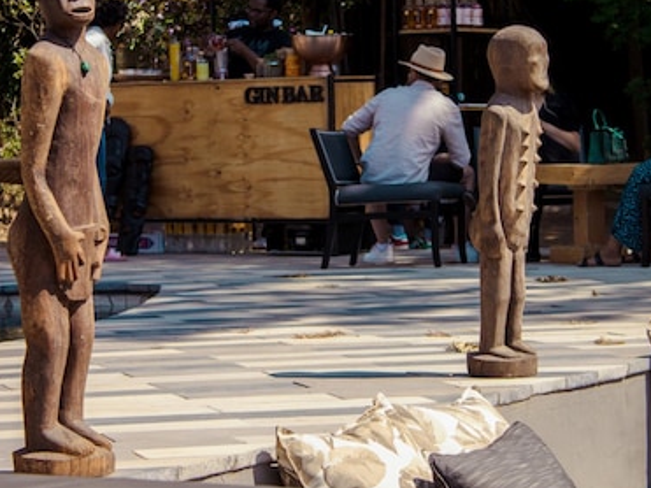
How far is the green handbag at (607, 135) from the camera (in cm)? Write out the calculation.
Opposite edges: (598, 109), (598, 163)
Actual span ≈ 35.3 cm
Span in the image = 163 - 109 = 54 px
Focal length ≈ 2040 px
Distance = focal length · actual span / span in the image = 2040 · 35.3 / 54 = 1333.6 cm
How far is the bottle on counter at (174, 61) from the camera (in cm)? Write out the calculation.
Opposite edges: (175, 36), (174, 81)
Actual span ≈ 33.1 cm
Span in the image = √((175 - 174)² + (81 - 36)²) = 45 px
Distance = focal length · actual span / span in the image = 2040 · 33.1 / 45 = 1500.5 cm
